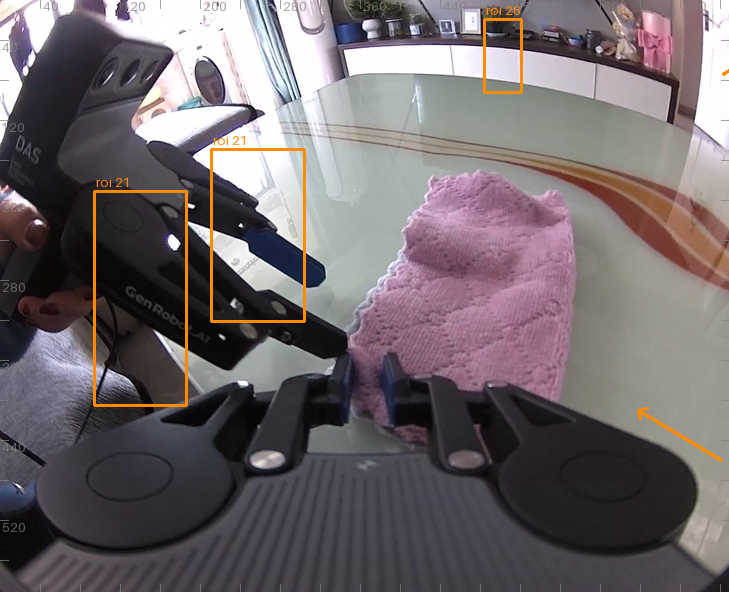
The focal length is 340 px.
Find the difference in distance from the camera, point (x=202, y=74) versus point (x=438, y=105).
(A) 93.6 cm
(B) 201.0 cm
(B)
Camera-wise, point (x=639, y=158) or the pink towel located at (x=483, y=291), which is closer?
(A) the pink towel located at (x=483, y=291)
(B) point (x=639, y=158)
(A)
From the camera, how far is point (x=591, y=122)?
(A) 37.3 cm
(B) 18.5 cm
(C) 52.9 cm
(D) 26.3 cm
(A)
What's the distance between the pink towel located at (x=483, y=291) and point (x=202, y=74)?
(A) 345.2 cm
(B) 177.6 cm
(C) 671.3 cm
(A)
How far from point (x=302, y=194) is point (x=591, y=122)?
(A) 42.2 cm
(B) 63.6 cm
(A)
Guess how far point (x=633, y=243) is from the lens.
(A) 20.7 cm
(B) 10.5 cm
(A)
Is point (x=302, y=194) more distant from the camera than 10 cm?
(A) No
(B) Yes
(B)
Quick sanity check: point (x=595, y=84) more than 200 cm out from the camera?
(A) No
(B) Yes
(A)
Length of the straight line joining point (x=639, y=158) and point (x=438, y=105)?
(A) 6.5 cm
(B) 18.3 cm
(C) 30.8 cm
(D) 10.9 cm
(C)
